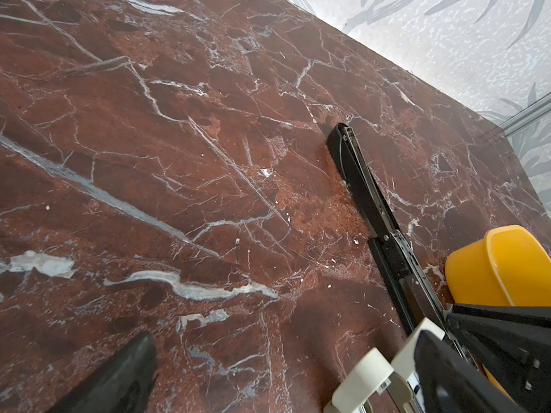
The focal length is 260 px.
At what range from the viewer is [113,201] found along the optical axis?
0.200 meters

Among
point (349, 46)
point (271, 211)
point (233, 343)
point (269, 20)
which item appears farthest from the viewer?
point (349, 46)

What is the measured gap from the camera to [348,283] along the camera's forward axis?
26.4 cm

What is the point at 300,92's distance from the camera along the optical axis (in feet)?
1.177

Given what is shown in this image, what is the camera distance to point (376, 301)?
0.888 feet

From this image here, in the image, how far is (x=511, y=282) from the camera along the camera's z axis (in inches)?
14.89

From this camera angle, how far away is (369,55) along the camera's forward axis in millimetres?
513

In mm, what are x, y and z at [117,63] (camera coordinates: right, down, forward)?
(-149, -127, 248)

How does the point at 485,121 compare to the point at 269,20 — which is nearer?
the point at 269,20

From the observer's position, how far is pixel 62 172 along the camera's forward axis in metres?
0.193

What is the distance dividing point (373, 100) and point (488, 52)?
391mm

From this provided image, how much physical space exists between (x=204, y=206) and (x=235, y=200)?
0.029 m

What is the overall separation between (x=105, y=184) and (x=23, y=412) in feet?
0.421

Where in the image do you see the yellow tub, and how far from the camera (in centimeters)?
(506,263), 38.0 centimeters

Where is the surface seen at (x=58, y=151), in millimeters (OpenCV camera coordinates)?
(-159, -39, 197)

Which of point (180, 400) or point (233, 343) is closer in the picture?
point (180, 400)

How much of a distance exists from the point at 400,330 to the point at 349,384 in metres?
0.126

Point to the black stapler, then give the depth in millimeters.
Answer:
(362, 190), 302 millimeters

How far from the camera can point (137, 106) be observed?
23.9 cm
